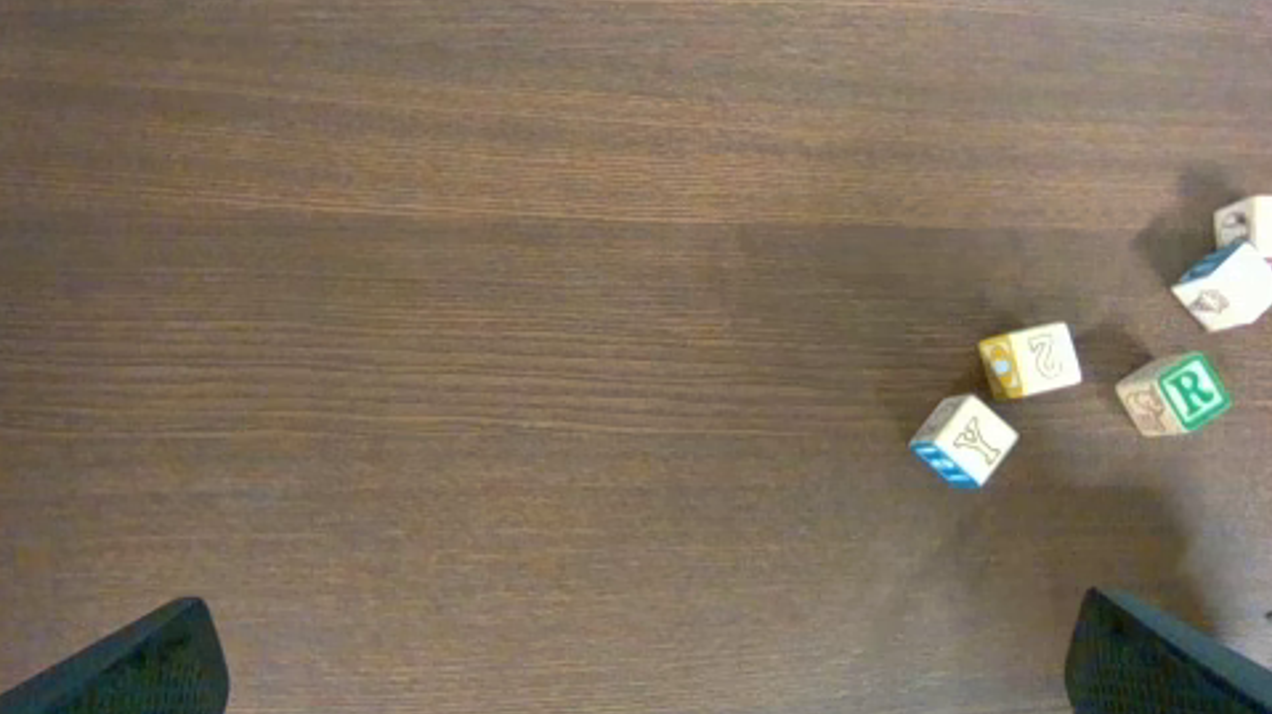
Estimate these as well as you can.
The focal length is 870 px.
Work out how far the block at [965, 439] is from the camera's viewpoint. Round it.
39 cm
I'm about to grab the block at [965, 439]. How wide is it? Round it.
4 cm
